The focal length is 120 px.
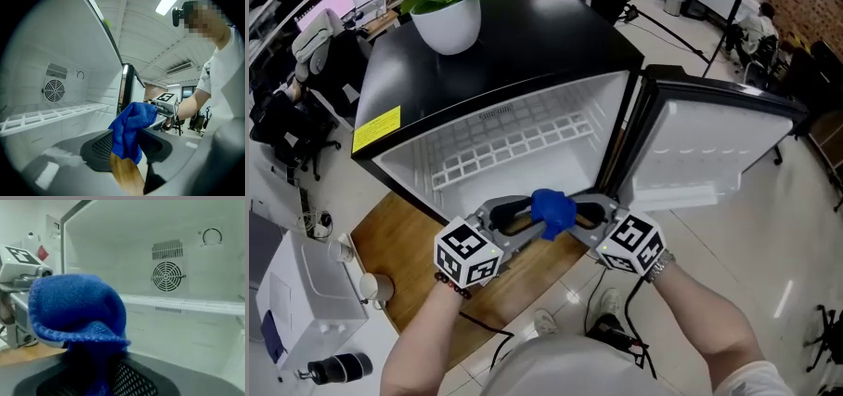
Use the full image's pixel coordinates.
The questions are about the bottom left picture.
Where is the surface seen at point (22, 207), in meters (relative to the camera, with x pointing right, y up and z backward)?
(-1.476, 1.393, -1.254)

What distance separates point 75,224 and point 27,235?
138.7 cm

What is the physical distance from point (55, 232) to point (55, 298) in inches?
93.41

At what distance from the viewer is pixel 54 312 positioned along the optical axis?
2.95 inches

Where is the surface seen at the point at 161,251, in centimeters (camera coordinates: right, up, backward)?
(11.5, 13.1, -34.7)

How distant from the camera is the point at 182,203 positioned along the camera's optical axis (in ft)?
0.66

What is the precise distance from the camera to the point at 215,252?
261 millimetres

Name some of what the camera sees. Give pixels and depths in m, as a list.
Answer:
- cloth (78,311): 0.085 m

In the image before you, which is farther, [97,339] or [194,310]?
[194,310]

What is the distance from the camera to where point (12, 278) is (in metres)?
0.13

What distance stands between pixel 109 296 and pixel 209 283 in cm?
28.7

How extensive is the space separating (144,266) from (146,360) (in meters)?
0.33

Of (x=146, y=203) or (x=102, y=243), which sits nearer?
(x=146, y=203)

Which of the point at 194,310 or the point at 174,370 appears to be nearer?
the point at 174,370

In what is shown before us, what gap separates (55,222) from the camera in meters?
1.79

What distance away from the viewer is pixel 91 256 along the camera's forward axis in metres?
0.35

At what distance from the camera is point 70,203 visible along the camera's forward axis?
204.4 centimetres

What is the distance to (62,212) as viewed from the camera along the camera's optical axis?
1906mm
